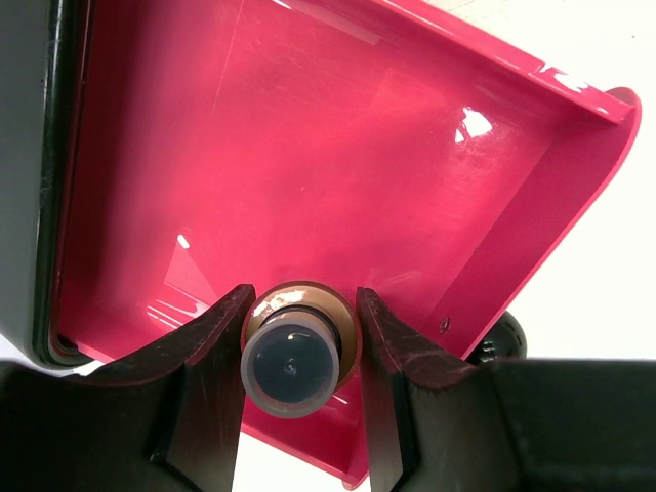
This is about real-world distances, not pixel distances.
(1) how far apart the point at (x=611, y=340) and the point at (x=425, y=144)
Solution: That's roughly 18.4 cm.
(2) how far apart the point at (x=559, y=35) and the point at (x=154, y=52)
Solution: That's roughly 19.5 cm.
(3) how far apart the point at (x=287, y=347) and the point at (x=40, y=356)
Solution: That's roughly 12.3 cm.
